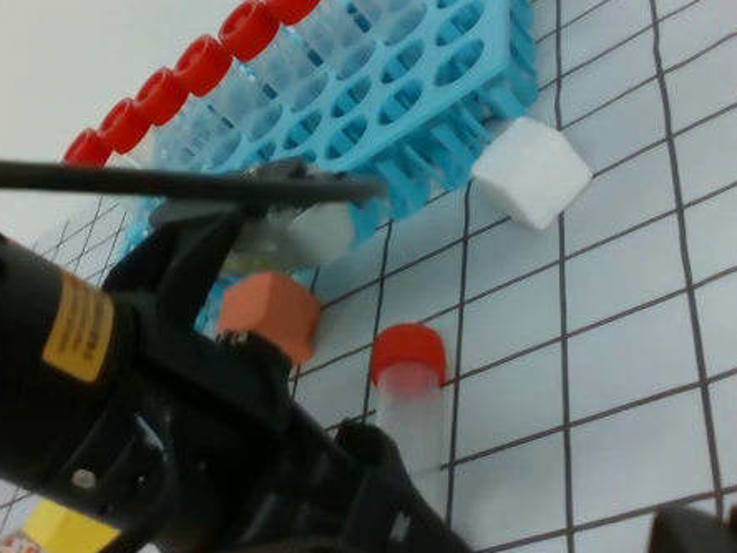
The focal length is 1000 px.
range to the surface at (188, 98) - 0.524 metres
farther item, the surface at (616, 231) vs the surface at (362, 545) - the surface at (616, 231)
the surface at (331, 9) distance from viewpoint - 0.481 metres
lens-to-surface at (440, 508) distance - 0.353 metres
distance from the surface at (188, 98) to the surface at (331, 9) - 0.094 metres
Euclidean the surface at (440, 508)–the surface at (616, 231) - 0.122 metres
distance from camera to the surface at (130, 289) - 0.290 metres
